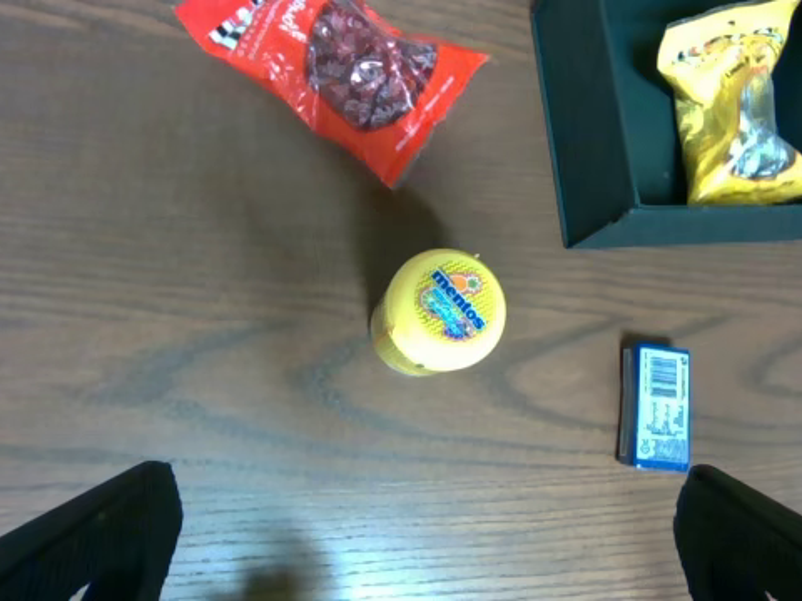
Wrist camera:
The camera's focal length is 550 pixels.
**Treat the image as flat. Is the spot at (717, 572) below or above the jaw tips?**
below

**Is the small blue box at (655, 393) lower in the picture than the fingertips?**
no

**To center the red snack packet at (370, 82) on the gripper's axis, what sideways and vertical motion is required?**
left 32 millimeters, up 47 millimeters

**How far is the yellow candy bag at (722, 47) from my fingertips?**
390 millimeters

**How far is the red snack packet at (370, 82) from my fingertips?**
287 millimeters

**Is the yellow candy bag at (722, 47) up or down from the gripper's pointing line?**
up

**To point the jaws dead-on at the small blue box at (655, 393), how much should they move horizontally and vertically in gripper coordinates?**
right 144 millimeters, down 127 millimeters

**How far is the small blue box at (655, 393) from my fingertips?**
281 millimeters

